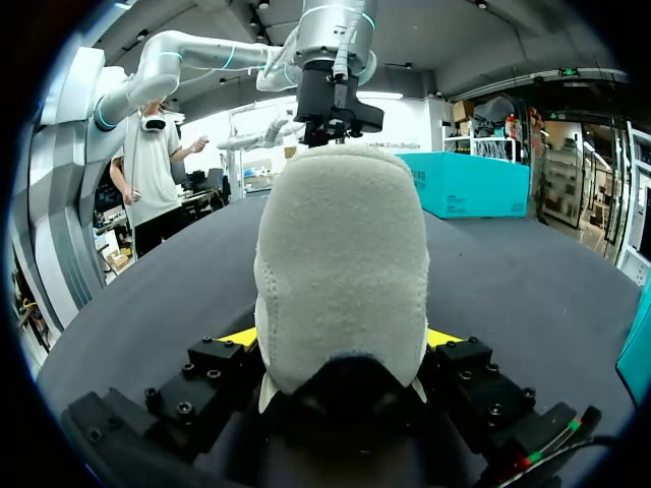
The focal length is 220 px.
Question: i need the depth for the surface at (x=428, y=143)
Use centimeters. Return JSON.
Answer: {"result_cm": 414.0}

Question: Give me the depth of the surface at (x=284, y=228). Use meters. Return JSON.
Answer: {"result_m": 0.067}

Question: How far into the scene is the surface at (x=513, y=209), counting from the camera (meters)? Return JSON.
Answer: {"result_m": 0.411}

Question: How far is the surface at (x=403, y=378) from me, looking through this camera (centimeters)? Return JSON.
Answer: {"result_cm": 6.8}

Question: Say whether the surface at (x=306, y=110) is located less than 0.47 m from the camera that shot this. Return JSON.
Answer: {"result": true}

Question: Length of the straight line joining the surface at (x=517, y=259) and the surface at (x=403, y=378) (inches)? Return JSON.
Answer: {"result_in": 10.7}

